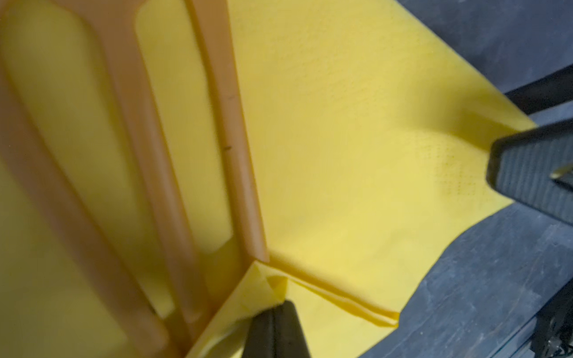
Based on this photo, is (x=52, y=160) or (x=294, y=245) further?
(x=294, y=245)

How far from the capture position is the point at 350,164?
10.5 centimetres

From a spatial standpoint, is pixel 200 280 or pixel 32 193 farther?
pixel 200 280

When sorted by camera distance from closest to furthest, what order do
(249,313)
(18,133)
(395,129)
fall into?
(18,133)
(249,313)
(395,129)

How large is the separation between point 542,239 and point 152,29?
0.948ft

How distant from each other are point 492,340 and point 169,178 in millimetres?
286

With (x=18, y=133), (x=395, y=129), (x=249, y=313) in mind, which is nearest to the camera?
(x=18, y=133)

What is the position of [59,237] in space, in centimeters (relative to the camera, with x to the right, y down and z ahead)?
(-5.2, 1.2, 6.7)

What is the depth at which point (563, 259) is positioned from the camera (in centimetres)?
28.2

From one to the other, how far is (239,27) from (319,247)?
7.4 cm

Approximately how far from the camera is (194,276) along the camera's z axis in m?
0.09

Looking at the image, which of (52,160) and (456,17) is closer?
(52,160)

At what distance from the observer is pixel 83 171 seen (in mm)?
66

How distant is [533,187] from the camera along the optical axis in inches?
3.63

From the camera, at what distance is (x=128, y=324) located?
0.08 metres

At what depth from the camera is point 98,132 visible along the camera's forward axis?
6.5 centimetres

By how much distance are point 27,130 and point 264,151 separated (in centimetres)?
5.6

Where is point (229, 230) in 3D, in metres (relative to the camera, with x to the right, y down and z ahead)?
(-0.017, 0.014, 0.092)

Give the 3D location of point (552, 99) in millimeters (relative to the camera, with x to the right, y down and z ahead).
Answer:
(98, -28, 115)

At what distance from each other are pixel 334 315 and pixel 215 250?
60 millimetres

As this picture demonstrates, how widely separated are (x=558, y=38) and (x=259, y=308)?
0.631ft

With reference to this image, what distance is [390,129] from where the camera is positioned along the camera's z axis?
10.8 cm

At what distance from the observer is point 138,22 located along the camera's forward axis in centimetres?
6.2
